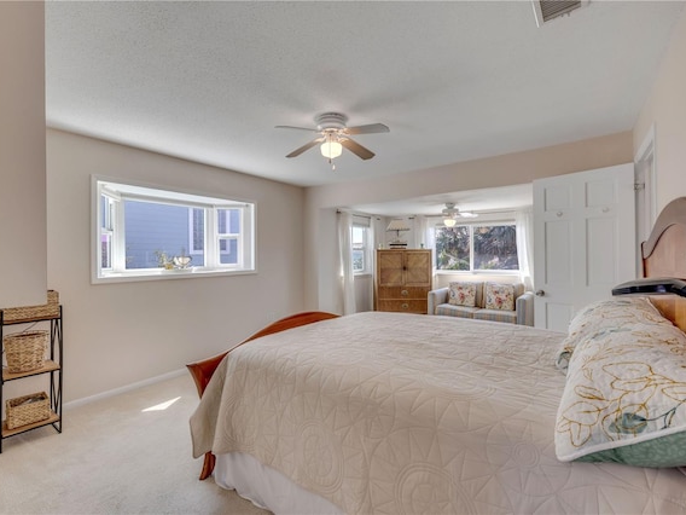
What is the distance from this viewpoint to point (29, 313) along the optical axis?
2.47 m

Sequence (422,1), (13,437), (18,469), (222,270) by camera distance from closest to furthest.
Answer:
(422,1), (18,469), (13,437), (222,270)

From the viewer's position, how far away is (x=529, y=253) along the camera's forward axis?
18.3ft

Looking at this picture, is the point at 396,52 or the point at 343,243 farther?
the point at 343,243

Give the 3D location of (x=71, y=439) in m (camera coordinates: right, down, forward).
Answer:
(-1.93, 1.29, 2.38)

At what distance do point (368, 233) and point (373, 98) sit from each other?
14.5 ft

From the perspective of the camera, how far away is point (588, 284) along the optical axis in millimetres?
2845

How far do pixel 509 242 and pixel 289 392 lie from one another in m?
5.49

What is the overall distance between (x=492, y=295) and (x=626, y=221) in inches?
112

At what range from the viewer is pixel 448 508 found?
3.45ft

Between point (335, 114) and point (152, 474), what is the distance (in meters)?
2.58

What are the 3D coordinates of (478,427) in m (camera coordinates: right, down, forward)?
(0.43, 0.54, 1.07)

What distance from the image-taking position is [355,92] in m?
2.12

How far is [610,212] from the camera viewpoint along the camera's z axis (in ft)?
9.08

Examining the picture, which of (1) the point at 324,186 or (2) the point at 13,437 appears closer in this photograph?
(2) the point at 13,437

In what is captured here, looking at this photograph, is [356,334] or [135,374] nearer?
[356,334]

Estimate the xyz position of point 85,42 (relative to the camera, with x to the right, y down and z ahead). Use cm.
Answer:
(-126, -104, 163)

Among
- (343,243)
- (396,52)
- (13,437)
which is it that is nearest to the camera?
(396,52)

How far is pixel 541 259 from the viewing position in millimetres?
3127

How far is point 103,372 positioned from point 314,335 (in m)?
2.29

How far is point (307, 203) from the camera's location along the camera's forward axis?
5.14 m

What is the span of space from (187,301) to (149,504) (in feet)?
7.37

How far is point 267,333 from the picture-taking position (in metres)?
2.25
